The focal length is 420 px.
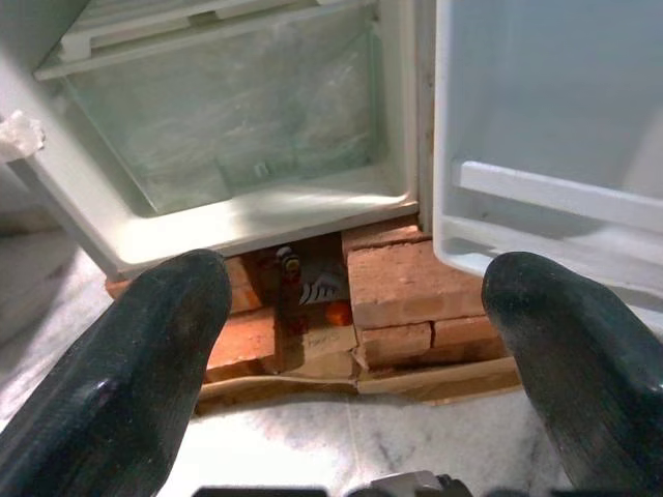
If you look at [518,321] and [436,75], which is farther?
[436,75]

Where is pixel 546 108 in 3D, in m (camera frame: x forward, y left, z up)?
(0.303, -0.155, 0.099)

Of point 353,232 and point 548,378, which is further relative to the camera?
point 353,232

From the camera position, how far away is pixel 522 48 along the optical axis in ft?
0.93

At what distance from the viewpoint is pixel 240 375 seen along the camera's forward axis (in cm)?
65.5

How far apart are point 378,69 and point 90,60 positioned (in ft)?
1.05

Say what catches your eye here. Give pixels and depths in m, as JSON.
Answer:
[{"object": "fridge", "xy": [238, 136], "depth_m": 0.547}]

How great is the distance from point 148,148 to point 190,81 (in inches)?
4.34

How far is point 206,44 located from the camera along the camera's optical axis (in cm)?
45.6

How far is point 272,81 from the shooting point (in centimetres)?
50.0

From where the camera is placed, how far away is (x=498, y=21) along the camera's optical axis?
27.3 cm

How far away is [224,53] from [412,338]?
0.42 metres

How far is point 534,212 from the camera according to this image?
1.143ft

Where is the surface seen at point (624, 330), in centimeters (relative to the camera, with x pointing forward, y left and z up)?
(6.3, -4.4, -1.3)

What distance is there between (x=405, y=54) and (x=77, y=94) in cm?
36.3

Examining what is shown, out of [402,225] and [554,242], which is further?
[402,225]

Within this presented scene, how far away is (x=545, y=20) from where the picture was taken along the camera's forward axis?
26.7 centimetres

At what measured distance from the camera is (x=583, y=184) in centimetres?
31.7
